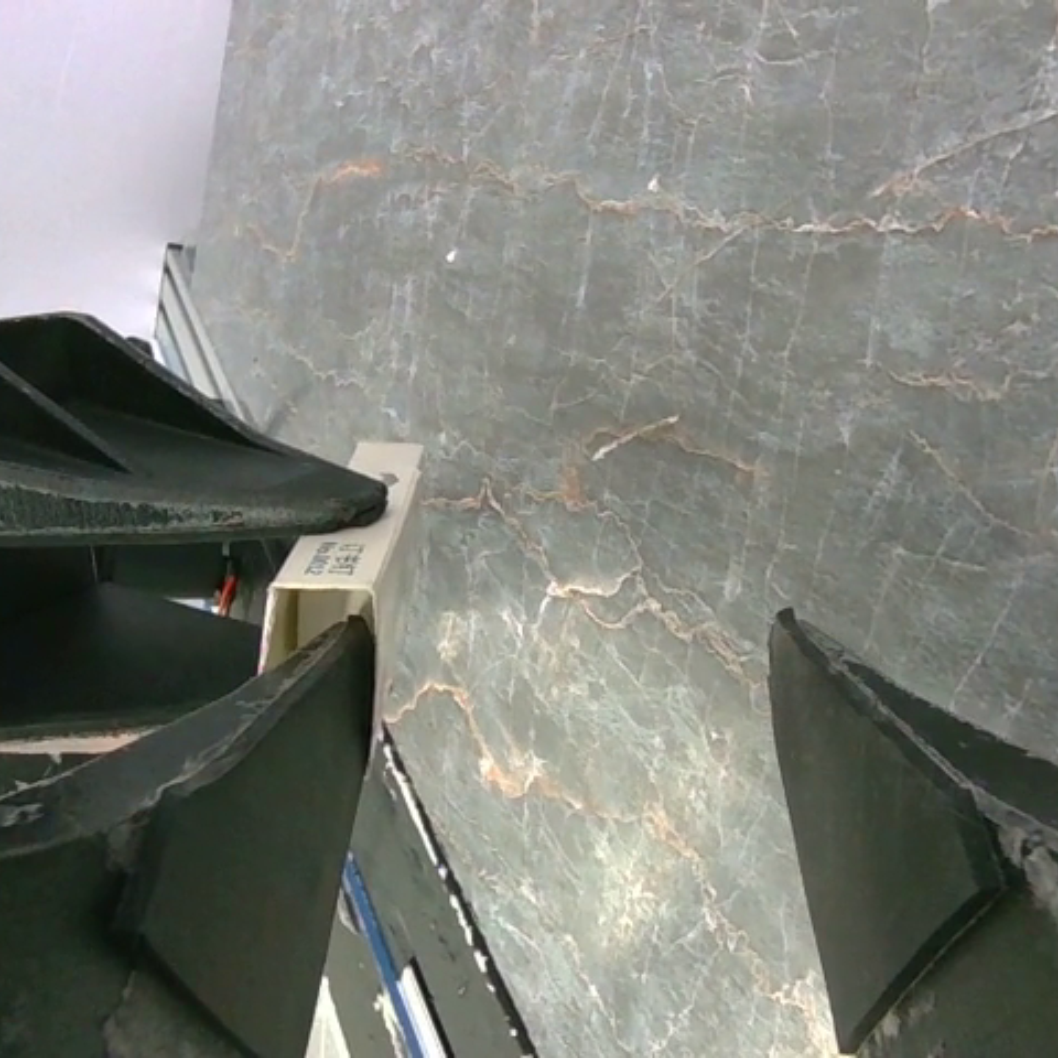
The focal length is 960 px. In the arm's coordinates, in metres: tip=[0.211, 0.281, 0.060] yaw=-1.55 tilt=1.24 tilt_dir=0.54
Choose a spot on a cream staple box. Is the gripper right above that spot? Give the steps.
Cream staple box: pixel (347, 571)
Spot straight below the gripper: (806, 633)
Gap right in the picture: about -0.008 m
Gap up in the picture: about 0.010 m
Picture right, in the arm's axes = (cos(yaw), sin(yaw)) = (cos(-1.55), sin(-1.55)) = (0.021, -1.000)
Picture up, in the arm's axes = (-sin(yaw), cos(yaw)) = (1.000, 0.021)
Move = gap right * picture right + gap up * picture up = -0.008 * (0.021, -1.000) + 0.010 * (1.000, 0.021) = (0.010, 0.008) m
Goal = tip + move = (0.211, 0.281) + (0.010, 0.008) = (0.221, 0.289) m
Distance to move = sqrt(0.010^2 + 0.008^2) = 0.013 m
Lined up (within 0.02 m)? 0.013 < 0.02, so yes
